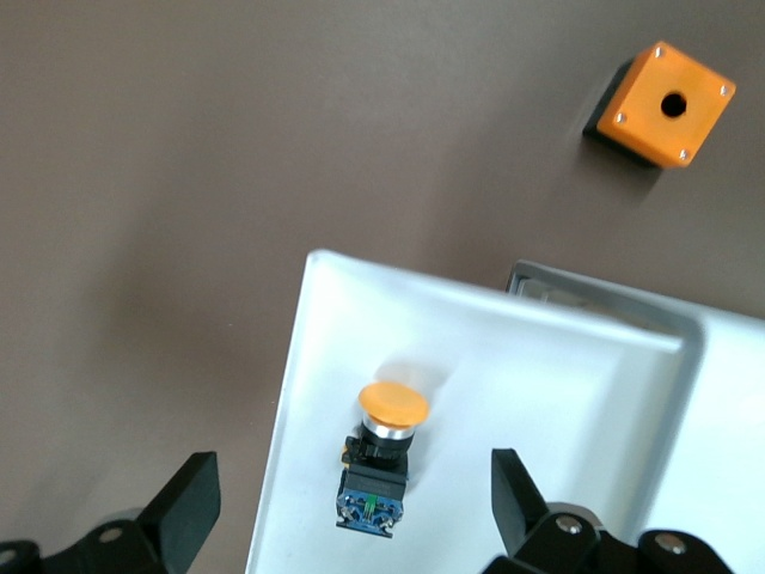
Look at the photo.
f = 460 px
Input: my fingertips and the orange-yellow cap at (391,403): how far apart (centimeters)? Round it.
Output: Distance is 8 cm.
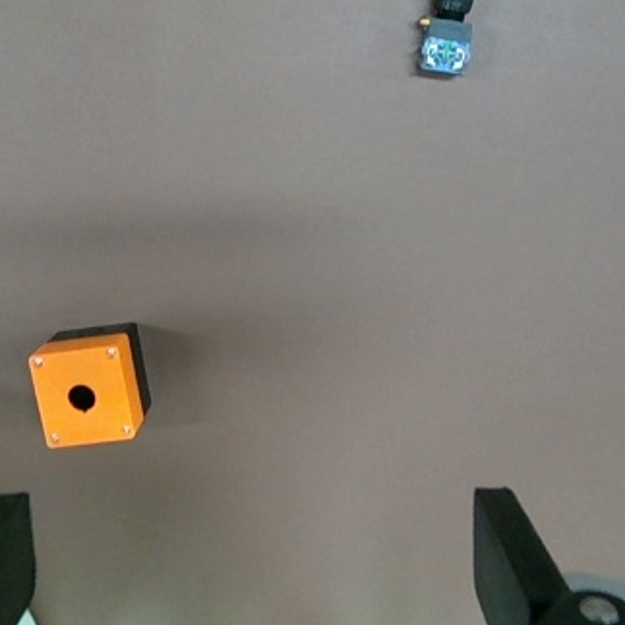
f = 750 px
Input: my fingertips and the orange box at (89,382): how far apart (centimeters)? Round it.
Output: Distance is 45 cm.
